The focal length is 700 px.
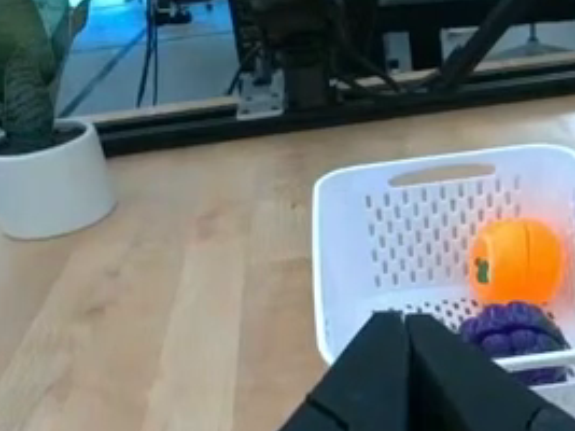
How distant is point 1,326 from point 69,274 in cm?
6.7

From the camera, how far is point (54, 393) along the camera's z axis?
15.79 inches

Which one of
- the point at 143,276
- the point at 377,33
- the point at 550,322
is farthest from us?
the point at 377,33

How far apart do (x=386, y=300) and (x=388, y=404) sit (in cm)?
35.1

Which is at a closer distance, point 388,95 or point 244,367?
point 244,367

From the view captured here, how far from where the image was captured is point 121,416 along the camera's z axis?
0.372 meters

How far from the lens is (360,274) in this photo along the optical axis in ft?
1.369

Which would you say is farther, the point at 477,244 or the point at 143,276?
the point at 143,276

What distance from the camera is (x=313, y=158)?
67.3 centimetres

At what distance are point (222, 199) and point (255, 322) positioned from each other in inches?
7.86

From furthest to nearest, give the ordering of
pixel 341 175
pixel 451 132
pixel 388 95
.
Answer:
1. pixel 388 95
2. pixel 451 132
3. pixel 341 175

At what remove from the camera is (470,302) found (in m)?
0.406

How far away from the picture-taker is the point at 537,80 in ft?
2.427

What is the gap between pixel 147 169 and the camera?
2.322ft

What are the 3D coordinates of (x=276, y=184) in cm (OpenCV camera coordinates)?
(-0.8, -2.8, 62.5)

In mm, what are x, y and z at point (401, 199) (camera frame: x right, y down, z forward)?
(68, -9, 407)

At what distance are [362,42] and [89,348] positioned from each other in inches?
29.51

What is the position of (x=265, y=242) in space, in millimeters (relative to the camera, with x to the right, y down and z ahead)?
(-15, 20, 527)

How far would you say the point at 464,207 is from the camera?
40.3 cm

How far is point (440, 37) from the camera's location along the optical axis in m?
1.099

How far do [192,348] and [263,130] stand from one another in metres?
0.378

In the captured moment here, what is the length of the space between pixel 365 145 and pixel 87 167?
0.852 ft

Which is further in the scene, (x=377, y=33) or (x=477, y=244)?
(x=377, y=33)
